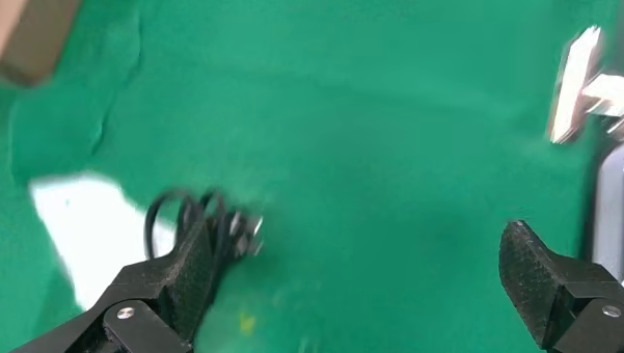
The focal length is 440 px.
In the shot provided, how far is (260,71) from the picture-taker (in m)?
0.367

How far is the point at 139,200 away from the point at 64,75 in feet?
0.407

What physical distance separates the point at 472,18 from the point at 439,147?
0.102 meters

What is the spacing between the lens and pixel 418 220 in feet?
1.092

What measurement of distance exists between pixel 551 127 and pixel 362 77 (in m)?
0.145

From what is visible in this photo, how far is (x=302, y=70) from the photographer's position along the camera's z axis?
1.189 feet

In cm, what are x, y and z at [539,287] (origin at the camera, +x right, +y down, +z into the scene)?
(6.6, 3.2, 12.7)

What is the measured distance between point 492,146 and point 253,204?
0.188m

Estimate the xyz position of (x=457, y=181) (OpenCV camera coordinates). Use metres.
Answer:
(0.110, 0.004, 0.333)

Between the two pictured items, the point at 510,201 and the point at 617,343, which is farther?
the point at 510,201

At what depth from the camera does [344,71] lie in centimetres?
35.7

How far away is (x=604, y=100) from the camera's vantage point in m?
0.323

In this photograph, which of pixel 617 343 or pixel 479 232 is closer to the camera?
pixel 617 343

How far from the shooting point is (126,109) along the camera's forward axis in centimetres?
38.1

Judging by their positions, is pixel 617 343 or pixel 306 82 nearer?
pixel 617 343

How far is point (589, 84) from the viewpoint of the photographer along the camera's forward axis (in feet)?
1.075

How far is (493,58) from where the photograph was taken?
1.119ft

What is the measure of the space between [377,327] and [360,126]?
0.155 meters

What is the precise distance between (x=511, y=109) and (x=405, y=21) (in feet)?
0.347

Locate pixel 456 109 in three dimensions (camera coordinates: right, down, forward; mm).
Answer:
(110, -50, 340)

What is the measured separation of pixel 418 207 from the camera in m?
0.334
